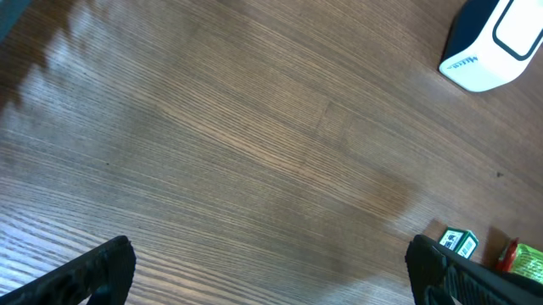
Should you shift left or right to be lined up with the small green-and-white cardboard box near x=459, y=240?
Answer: right
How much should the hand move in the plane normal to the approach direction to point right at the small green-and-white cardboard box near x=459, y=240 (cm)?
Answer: right by 24.3 centimeters; down by 18.3 centimeters
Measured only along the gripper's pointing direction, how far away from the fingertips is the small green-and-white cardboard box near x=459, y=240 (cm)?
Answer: 19.7 centimeters
